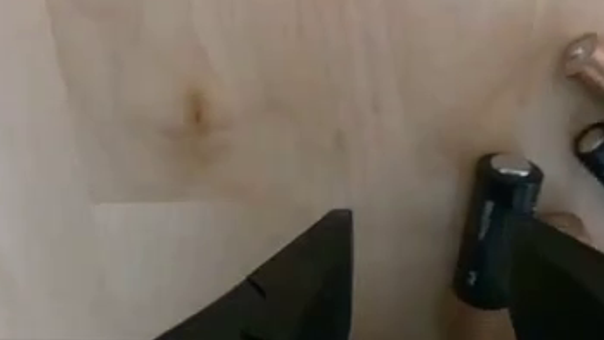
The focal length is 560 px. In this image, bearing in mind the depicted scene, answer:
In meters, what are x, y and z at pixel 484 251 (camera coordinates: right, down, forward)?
(0.041, 0.018, 0.122)

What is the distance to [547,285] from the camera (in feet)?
0.263

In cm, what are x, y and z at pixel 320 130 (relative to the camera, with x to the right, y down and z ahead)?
(0.4, -0.9, 12.0)

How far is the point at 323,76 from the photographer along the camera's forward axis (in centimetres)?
11.4

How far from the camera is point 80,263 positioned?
0.459 feet

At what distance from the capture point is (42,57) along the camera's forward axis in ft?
0.383

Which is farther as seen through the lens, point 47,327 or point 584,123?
point 47,327

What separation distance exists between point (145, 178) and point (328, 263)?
0.062 meters

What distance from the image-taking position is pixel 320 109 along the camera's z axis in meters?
0.118

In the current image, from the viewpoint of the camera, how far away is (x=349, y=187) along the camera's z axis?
0.412ft

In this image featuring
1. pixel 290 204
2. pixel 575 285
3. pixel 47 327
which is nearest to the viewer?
pixel 575 285

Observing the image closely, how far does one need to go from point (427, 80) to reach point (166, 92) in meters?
0.054

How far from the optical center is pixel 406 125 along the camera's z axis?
11.8cm

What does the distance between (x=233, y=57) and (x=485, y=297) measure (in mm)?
79

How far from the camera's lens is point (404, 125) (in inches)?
4.64

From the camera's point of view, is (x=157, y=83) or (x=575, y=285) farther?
(x=157, y=83)

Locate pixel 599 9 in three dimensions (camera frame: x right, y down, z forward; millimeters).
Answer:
(60, -32, 103)

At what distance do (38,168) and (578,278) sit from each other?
0.110m

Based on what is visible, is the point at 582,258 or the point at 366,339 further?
the point at 366,339

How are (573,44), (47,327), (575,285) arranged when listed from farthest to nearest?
(47,327) → (573,44) → (575,285)

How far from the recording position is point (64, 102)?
0.121 m

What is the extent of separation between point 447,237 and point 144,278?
73 mm

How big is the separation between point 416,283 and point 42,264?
8.8cm
